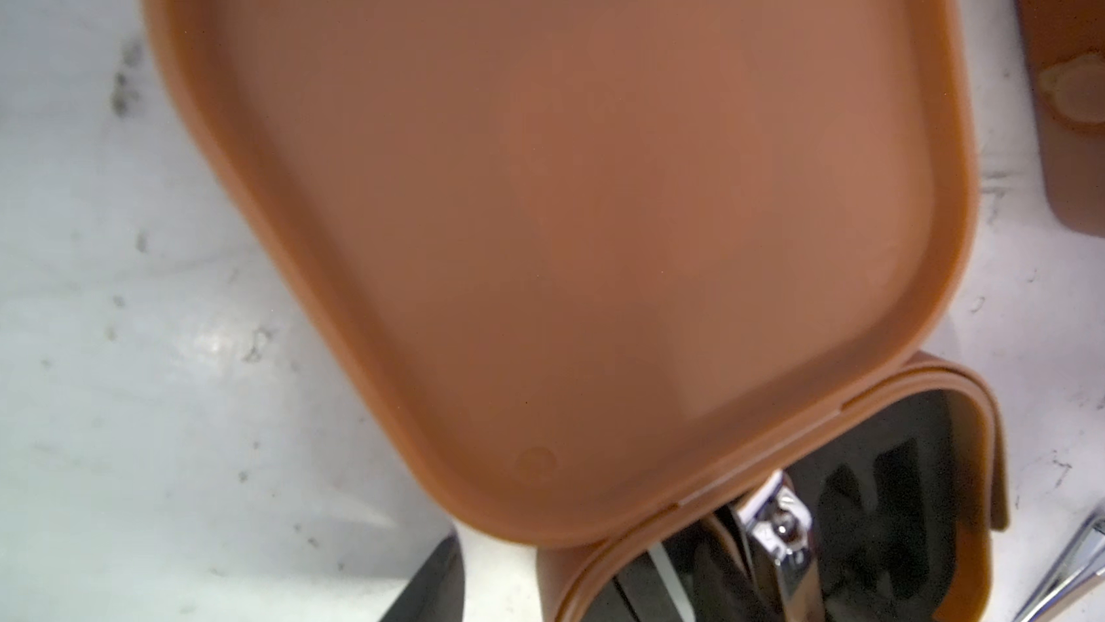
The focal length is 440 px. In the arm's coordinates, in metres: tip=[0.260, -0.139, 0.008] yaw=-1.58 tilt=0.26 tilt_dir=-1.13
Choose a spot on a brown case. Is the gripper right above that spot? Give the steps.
Brown case: pixel (591, 165)
Going straight down, the gripper lands at: (585, 562)
Gap right in the picture ≈ 0.000 m
Gap up in the picture ≈ 0.076 m
Picture right, in the arm's axes = (cos(yaw), sin(yaw)) = (cos(-1.58), sin(-1.58)) = (-0.009, -1.000)
Picture up, in the arm's axes = (-sin(yaw), cos(yaw)) = (1.000, -0.009)
Move = gap right × picture right + gap up × picture up = 0.000 × (-0.009, -1.000) + 0.076 × (1.000, -0.009) = (0.076, -0.001) m
Target = tip + move = (0.260, -0.139) + (0.076, -0.001) = (0.336, -0.140) m
Length of the move = √(0.076² + (-0.001)²) = 0.076 m
Lined up (within 0.02 m)? 0.076 ≥ 0.02, so no
